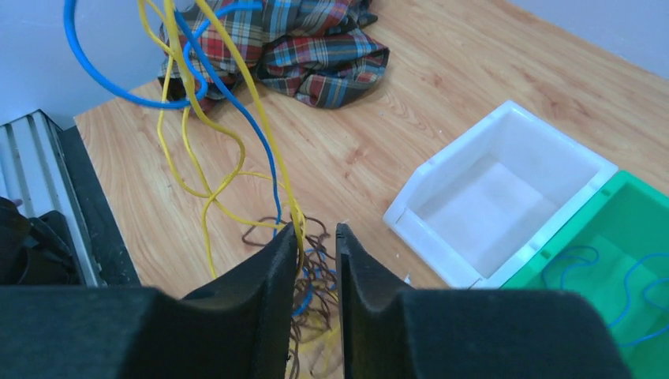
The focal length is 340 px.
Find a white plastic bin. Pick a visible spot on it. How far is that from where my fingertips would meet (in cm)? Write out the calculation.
Where the fingertips would meet: pixel (317, 232), depth ≈ 14.9 cm
White plastic bin: pixel (486, 200), depth ≈ 38.5 cm
Ahead = object depth − fingertip depth = 38.5 − 14.9 = 23.6 cm
Right of the fingertips ≈ 18.2 cm
Down from the fingertips ≈ -0.4 cm
Total distance = √(ahead² + right² + down²) = √(23.6² + 18.2² + (-0.4)²) = 29.8 cm
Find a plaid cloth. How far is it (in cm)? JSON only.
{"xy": [312, 57], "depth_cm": 45.3}
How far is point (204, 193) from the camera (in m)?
0.416
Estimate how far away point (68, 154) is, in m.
0.488
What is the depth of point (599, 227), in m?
0.346
